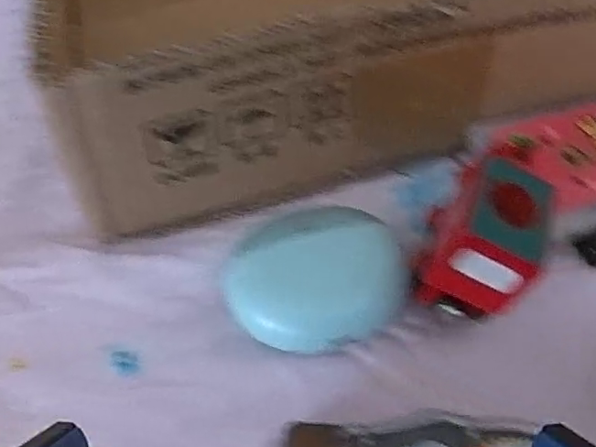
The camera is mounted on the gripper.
Is the round teal case more than 3 centimetres in width? (yes/no)
yes

Give me the depth of the cardboard box located at (249, 72). Use centimeters. Leave out the unit.
20.2

How far does the red toy car located at (482, 258) lie from the point of view of this shot in centimeters? Leave out the unit.
18.5

Where along the depth axis is the round teal case, counting from the camera in centimeters? Leave out the unit.
20.9

